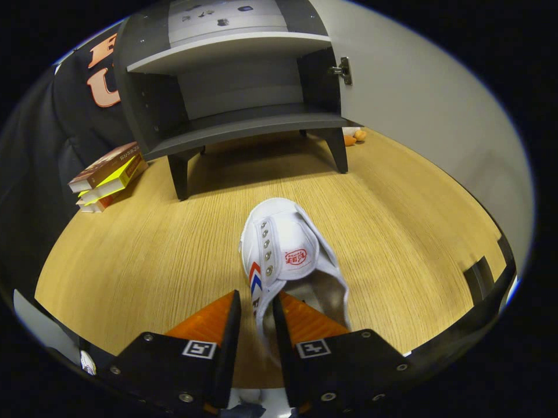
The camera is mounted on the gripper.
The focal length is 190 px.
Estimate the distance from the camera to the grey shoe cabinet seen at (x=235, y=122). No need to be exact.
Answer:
It's about 315 mm away.
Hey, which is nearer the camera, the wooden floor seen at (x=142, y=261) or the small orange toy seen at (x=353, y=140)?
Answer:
That would be the wooden floor.
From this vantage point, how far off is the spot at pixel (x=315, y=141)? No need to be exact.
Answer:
Approximately 519 mm.
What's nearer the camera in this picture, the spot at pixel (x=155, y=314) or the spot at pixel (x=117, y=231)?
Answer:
The spot at pixel (x=155, y=314), it seems.
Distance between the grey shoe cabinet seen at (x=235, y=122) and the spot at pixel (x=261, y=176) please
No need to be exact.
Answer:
Somewhere around 135 mm.
